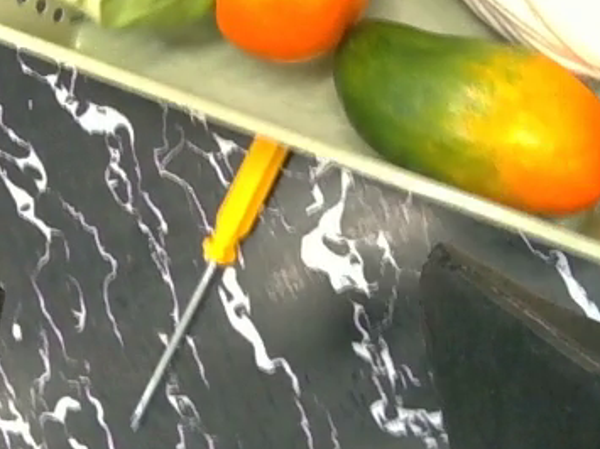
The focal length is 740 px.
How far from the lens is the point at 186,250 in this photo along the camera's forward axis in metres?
0.367

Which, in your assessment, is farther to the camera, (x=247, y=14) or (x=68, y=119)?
(x=68, y=119)

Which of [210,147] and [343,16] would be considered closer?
[343,16]

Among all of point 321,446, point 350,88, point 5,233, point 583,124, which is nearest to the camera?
point 583,124

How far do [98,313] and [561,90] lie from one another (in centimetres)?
24.2

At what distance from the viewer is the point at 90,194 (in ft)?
1.236

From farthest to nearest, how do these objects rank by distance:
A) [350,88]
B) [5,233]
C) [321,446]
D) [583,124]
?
[5,233] > [321,446] > [350,88] > [583,124]

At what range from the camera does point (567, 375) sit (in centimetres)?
9.2

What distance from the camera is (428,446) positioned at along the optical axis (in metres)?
0.347

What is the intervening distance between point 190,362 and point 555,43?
22.1cm

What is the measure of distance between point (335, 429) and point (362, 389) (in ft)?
0.076

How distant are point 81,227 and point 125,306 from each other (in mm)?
48

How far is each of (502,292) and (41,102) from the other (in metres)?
0.324

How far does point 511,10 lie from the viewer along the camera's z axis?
0.301m

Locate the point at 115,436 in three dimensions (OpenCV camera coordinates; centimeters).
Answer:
(-9.4, 10.7, 37.2)

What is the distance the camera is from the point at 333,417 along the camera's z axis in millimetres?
354

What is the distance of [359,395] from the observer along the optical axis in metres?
0.352

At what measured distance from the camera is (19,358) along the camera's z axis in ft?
1.254

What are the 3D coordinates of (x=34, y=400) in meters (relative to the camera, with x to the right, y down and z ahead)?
(-0.140, 0.093, 0.380)

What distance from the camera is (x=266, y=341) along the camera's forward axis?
36.0 centimetres

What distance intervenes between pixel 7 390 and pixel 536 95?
0.298 metres

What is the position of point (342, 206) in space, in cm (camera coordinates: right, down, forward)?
(1.9, -0.9, 35.4)

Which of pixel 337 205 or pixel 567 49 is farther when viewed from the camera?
pixel 337 205
